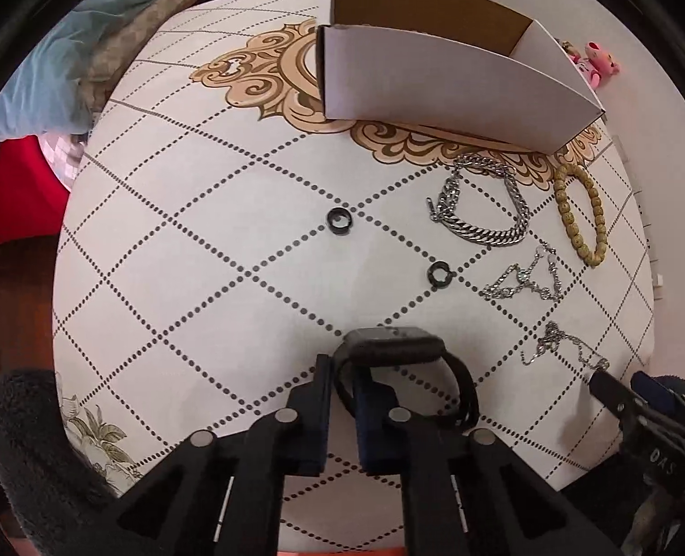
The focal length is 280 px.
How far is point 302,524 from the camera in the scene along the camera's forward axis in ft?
0.363

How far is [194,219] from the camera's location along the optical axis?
5.42 inches

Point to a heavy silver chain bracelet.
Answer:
(485,205)

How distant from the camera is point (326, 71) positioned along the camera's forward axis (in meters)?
0.113

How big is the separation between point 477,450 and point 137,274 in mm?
183

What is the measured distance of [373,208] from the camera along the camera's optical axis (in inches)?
5.61

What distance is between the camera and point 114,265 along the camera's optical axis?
131mm

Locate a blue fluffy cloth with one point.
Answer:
(51,84)

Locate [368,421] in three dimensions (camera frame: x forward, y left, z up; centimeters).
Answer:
(7.8, -0.8, -4.5)

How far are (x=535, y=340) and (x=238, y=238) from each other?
0.597ft

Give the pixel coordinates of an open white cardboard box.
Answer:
[449, 93]

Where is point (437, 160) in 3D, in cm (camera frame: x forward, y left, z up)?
(15.1, -5.8, 7.2)

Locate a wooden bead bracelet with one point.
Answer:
[583,209]

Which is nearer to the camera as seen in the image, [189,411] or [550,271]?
[189,411]

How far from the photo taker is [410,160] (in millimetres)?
149

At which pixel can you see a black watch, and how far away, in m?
(395,346), 0.103 m

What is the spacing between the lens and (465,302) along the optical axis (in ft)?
0.448

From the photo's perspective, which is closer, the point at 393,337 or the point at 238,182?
the point at 393,337

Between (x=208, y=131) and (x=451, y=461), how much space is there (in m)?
0.211

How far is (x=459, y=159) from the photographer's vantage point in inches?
5.93

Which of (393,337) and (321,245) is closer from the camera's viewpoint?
(393,337)
